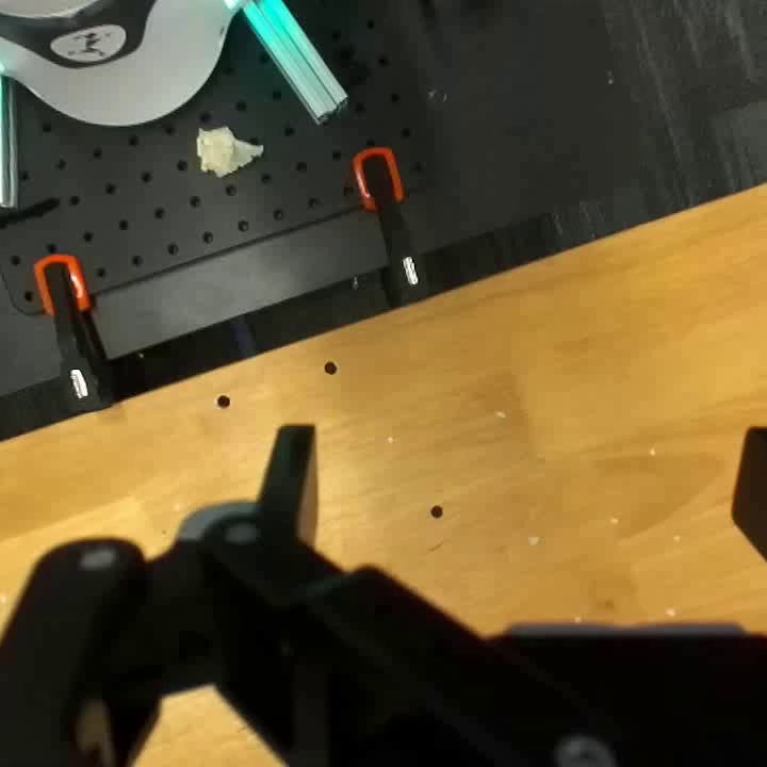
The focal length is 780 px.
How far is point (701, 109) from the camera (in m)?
1.272
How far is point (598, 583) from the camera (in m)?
0.591
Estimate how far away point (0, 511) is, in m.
0.564
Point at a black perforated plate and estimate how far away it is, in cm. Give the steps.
Pixel: (148, 214)
Edge pixels: (22, 202), (416, 73)
Span in pixels = √((416 − 22)² + (202 − 73)²) = 415 px
Real span ≈ 28.6 cm
Depth = focal length × real span / span in pixels = 780 × 28.6 / 415 = 53.8 cm
